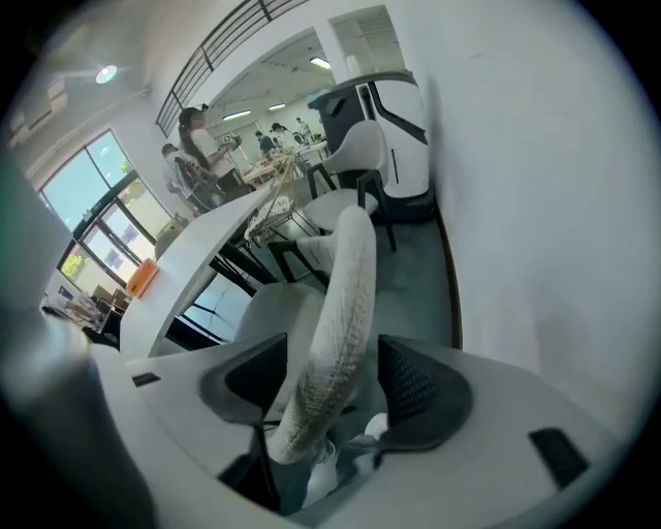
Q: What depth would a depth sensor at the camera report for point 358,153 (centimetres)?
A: 81.7 centimeters
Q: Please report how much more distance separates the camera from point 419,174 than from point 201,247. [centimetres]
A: 57.9 centimeters
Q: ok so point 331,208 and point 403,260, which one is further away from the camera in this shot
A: point 403,260
